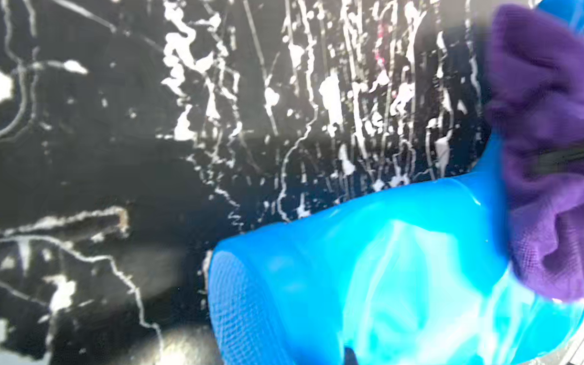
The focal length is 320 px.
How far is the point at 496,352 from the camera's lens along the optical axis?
0.467 feet

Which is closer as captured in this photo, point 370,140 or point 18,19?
point 18,19

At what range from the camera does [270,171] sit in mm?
130

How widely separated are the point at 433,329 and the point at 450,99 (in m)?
0.134

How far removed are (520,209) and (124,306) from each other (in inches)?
6.89

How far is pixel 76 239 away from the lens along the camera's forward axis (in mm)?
100

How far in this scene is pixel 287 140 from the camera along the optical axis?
133 millimetres

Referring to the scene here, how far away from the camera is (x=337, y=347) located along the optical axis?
0.270 feet

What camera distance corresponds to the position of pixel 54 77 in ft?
0.312

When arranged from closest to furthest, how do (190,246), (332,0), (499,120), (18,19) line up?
1. (18,19)
2. (190,246)
3. (332,0)
4. (499,120)

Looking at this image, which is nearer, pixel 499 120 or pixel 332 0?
pixel 332 0

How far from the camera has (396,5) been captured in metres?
0.163

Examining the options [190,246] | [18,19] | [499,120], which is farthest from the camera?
[499,120]

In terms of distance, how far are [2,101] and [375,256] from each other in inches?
4.35

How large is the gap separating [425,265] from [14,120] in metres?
0.134

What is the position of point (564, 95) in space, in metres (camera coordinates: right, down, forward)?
(0.138, -0.041, 0.147)

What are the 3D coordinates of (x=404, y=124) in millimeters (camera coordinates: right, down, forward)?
(62, -30, 170)

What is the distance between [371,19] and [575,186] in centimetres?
12.6

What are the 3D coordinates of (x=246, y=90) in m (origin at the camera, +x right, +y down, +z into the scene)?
(-0.016, -0.032, 0.123)

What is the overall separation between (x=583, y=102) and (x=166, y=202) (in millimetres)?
193

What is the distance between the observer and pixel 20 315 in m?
0.094

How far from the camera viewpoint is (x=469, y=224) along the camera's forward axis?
139 millimetres

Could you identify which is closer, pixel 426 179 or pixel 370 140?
pixel 370 140
